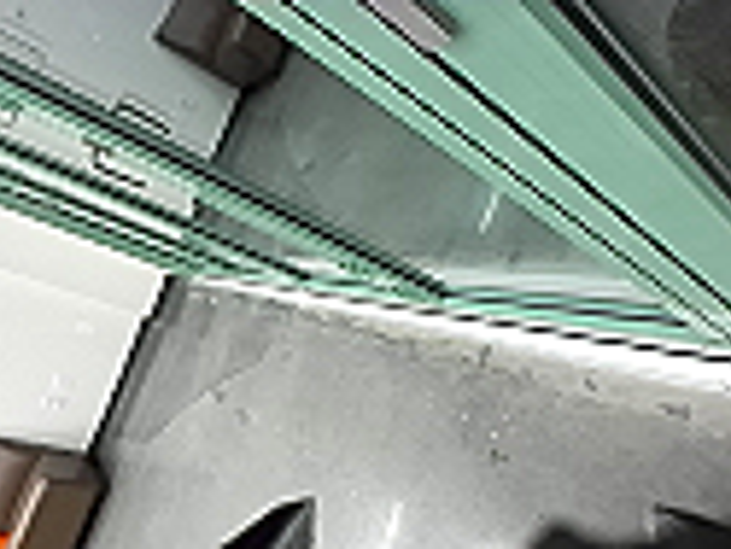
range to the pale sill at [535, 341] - 53.8 in
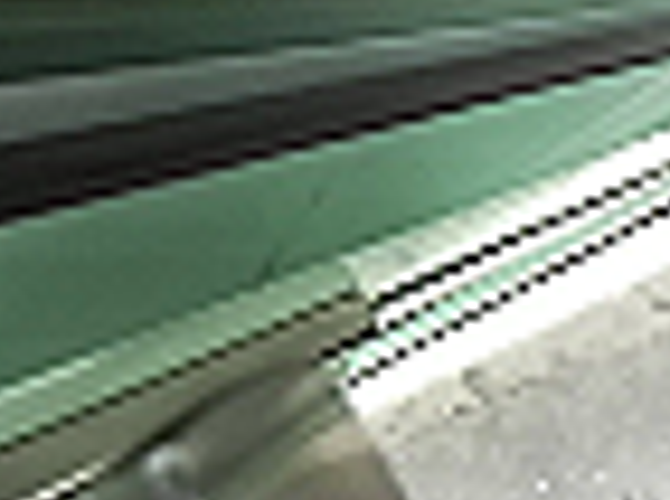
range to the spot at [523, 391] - 52.0 in
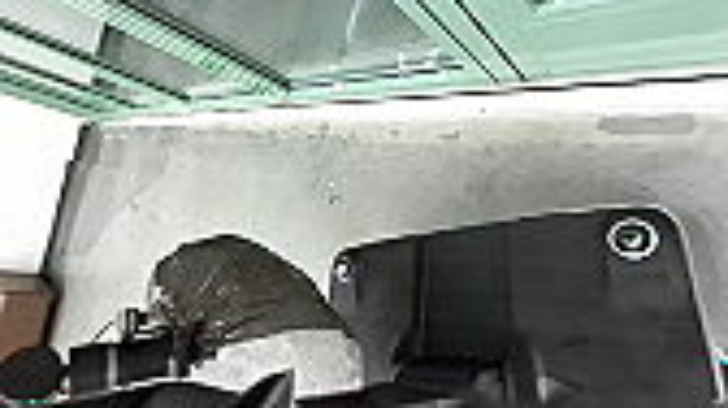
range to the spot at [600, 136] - 32.2 in
